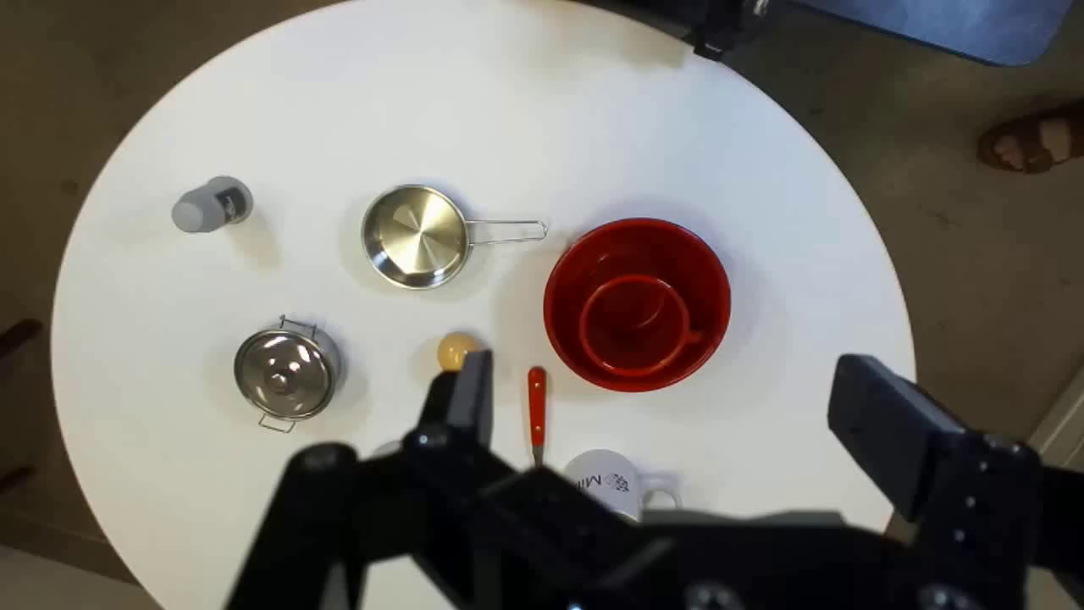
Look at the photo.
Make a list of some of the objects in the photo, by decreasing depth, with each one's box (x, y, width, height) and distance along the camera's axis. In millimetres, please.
- red handled knife: [528, 367, 18, 99]; 615 mm
- white mug: [564, 449, 117, 72]; 610 mm
- small metal pot: [234, 315, 108, 117]; 599 mm
- red cup: [578, 274, 124, 103]; 590 mm
- yellow ball: [437, 332, 45, 40]; 586 mm
- small metal frying pan: [361, 185, 187, 105]; 571 mm
- gray bottle: [172, 176, 80, 57]; 544 mm
- red bowl: [544, 218, 186, 174]; 543 mm

